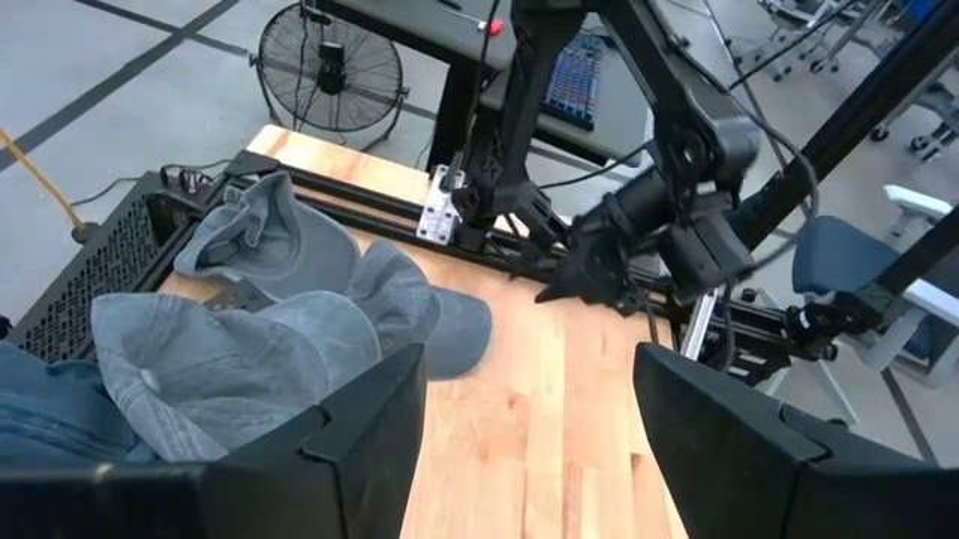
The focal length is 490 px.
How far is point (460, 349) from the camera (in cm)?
62.5
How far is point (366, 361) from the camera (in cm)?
42.9
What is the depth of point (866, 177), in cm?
370.3
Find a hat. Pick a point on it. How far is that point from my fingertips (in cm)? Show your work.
Where the fingertips would meet: pixel (528, 359), depth ≈ 11.0 cm
Hat: pixel (264, 240), depth ≈ 65.6 cm
Forward = object depth - fingertip depth = 65.6 - 11.0 = 54.6 cm
Right of the fingertips ≈ -30.7 cm
Down from the fingertips ≈ -6.6 cm
Straight-line distance = √(forward² + right² + down²) = √(54.6² + (-30.7)² + (-6.6)²) = 63.0 cm
